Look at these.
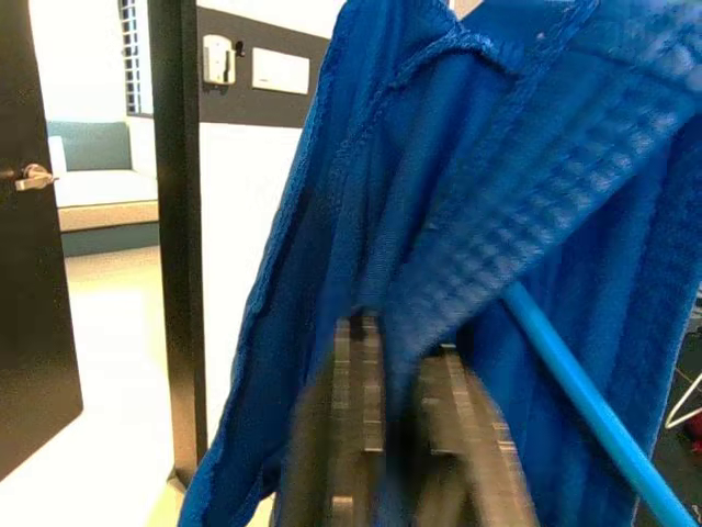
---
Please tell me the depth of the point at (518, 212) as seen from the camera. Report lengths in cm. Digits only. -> 7.4
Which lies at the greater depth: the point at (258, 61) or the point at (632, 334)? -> point at (258, 61)
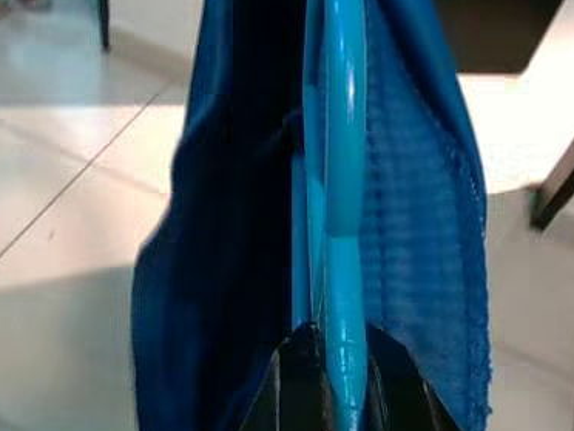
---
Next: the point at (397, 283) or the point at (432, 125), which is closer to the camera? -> point at (397, 283)
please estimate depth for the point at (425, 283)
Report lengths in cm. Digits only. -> 13.7
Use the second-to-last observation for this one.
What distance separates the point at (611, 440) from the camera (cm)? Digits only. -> 7.9
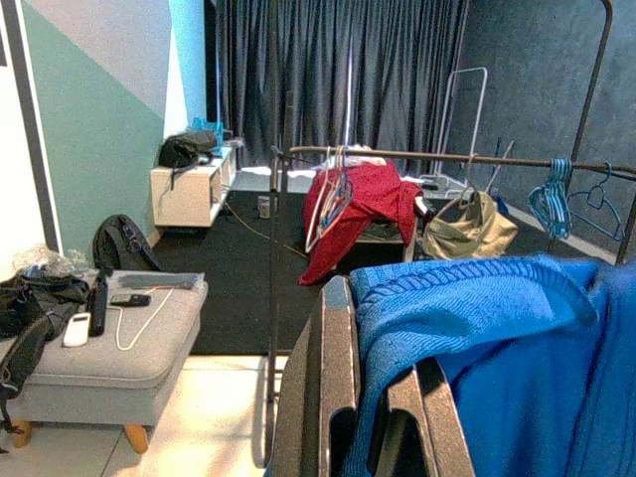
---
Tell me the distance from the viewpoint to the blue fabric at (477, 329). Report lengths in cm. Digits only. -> 7.7
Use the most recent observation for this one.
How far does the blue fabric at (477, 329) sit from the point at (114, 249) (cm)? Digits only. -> 168.6
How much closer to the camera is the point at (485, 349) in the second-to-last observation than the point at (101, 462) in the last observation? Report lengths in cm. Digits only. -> 86.5
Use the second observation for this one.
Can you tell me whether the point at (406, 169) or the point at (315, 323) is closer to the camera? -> point at (315, 323)
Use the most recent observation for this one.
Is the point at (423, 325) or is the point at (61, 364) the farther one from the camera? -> point at (61, 364)
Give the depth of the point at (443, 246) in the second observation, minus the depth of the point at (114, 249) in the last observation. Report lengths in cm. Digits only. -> -140.5
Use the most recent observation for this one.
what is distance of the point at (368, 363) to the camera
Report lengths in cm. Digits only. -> 7.3
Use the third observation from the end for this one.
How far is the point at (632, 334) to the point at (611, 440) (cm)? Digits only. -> 2.2
